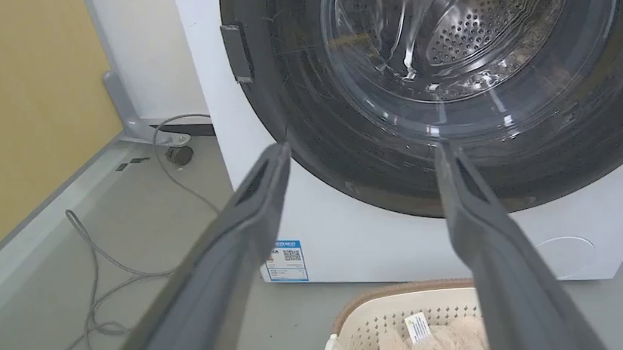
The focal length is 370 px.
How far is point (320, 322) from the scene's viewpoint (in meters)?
0.652

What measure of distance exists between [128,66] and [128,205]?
389 mm

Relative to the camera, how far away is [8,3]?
0.784 metres

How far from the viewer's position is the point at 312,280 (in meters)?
0.679

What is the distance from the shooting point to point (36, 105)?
0.877 m

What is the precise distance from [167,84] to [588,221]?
3.503ft

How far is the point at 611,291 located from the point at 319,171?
566 millimetres

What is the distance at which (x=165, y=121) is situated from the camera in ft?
3.839

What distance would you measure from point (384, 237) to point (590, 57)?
373mm

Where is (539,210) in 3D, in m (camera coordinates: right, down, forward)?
(0.325, 0.054, 0.495)

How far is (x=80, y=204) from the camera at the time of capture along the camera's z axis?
1.031m

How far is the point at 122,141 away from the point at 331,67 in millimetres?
927

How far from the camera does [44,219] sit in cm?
94.7

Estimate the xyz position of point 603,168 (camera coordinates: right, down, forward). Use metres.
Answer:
(0.339, -0.004, 0.383)

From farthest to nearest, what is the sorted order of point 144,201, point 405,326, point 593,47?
1. point 144,201
2. point 405,326
3. point 593,47

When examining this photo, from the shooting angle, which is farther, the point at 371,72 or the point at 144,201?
the point at 144,201

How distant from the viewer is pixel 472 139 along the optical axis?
1.449 ft

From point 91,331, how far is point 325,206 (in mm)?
498

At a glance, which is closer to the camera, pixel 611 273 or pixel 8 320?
pixel 611 273

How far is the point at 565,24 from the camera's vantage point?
0.370 meters

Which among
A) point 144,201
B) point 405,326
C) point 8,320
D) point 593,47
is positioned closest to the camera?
point 593,47

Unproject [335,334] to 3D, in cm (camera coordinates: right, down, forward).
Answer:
(3.0, 19.3, 47.1)
